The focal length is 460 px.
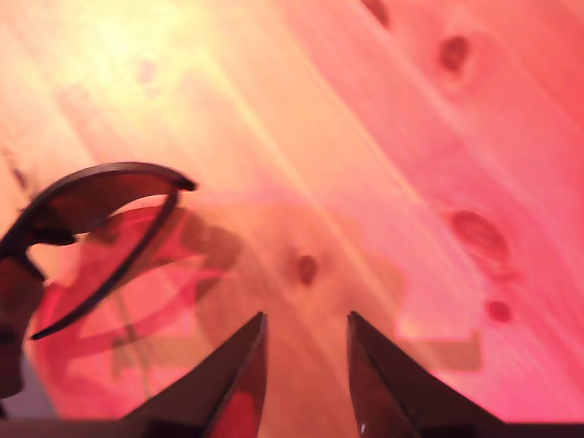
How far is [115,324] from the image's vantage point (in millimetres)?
256

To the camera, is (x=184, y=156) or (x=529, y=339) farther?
(x=184, y=156)

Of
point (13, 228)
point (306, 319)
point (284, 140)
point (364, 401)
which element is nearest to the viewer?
point (364, 401)

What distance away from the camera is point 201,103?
0.930 ft

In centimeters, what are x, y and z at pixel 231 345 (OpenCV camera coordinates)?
(-1.4, 2.9, 10.7)

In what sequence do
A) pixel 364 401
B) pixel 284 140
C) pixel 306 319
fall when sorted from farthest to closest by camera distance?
pixel 284 140 > pixel 306 319 > pixel 364 401

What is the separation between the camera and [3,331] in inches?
8.96

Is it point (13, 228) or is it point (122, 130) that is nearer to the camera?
point (13, 228)

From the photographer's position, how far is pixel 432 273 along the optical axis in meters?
0.248

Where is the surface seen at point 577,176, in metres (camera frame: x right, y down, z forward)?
(0.155, -0.023, 0.253)

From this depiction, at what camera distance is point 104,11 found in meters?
0.305

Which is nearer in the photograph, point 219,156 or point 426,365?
point 426,365

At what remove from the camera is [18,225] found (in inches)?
8.63

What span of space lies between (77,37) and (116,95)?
0.050 meters

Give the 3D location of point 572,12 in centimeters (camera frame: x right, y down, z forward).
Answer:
(16.5, -12.2, 27.5)

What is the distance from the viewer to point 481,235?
0.250 m

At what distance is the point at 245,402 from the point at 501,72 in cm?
24.8

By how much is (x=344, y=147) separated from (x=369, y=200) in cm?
3.4

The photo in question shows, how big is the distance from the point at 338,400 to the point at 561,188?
0.165 meters

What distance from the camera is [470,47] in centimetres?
27.6

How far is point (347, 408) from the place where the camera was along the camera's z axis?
0.774 feet

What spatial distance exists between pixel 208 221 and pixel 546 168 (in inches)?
7.46

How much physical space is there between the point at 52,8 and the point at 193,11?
94 millimetres
